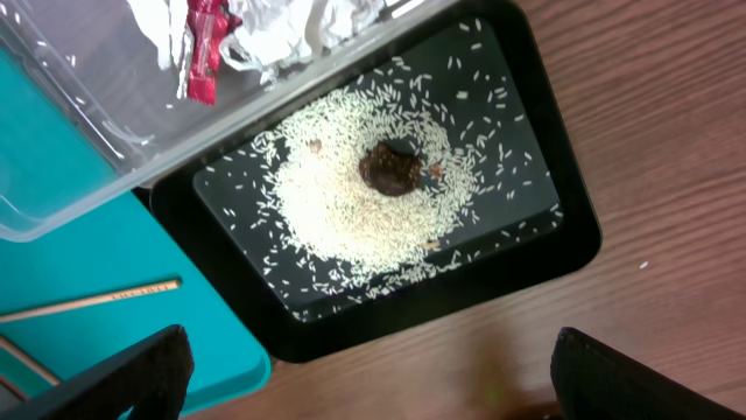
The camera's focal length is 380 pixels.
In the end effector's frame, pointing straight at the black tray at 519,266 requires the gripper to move down.
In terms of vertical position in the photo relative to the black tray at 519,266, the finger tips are further down.
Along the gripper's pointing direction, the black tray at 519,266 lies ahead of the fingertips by 17cm.
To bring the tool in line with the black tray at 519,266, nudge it right.
